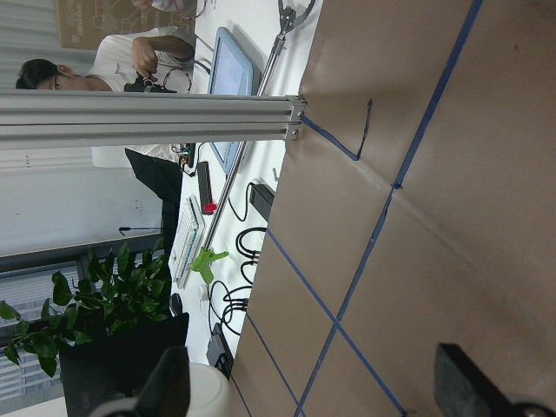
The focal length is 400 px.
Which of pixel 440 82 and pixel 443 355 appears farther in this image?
pixel 440 82

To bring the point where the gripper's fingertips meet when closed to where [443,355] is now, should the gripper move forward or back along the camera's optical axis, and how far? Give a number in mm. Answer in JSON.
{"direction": "back", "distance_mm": 23}

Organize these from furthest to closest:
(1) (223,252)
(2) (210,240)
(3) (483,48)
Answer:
(1) (223,252)
(2) (210,240)
(3) (483,48)

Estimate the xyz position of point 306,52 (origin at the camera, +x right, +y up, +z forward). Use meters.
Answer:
(0.048, 0.281, 0.728)

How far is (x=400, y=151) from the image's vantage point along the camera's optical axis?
47.4 centimetres

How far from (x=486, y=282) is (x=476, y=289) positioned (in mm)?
14

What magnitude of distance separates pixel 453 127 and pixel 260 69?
553 millimetres

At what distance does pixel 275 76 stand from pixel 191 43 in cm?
71.6

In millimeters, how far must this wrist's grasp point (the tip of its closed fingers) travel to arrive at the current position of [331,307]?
485

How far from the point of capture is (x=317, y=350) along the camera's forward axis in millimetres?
679

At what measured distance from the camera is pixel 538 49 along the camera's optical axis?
1.097ft

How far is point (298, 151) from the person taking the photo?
0.653 meters

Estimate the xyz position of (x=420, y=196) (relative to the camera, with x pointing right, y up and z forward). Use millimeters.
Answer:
(159, 13, 457)

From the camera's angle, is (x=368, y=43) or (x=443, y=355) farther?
(x=368, y=43)

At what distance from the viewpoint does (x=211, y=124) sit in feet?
1.808

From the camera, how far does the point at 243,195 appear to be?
1.013 meters

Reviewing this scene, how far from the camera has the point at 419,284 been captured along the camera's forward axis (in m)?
0.474

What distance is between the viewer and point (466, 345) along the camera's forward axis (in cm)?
42.9

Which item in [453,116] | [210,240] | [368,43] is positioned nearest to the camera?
[453,116]

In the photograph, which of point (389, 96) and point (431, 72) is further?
point (389, 96)

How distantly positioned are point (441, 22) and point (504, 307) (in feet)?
0.949

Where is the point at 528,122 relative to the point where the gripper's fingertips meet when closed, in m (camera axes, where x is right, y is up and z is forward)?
(0.203, 0.132, 0.188)

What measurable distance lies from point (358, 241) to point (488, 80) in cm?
26.0

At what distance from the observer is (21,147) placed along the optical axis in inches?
17.77

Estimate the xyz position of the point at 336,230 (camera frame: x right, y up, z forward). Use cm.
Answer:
(8.4, -3.3, 59.6)

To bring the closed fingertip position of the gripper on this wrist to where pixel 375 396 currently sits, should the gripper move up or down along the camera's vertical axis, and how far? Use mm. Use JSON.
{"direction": "down", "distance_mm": 206}

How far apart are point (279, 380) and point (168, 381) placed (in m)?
0.754
